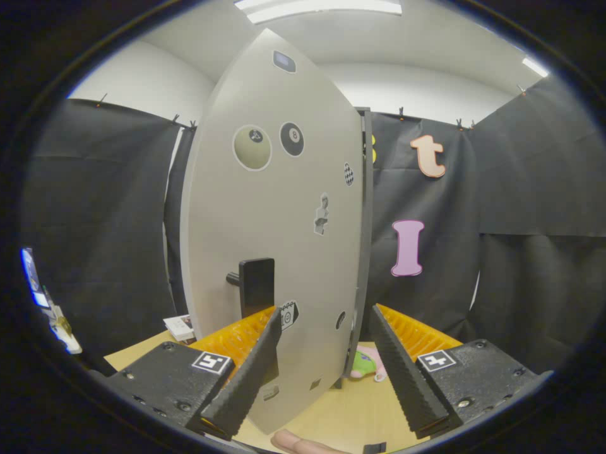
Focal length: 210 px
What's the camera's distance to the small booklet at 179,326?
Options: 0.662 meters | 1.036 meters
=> 0.662 meters
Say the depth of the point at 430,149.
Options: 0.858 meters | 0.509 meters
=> 0.858 meters
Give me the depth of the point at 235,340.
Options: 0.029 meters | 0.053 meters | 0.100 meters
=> 0.100 meters
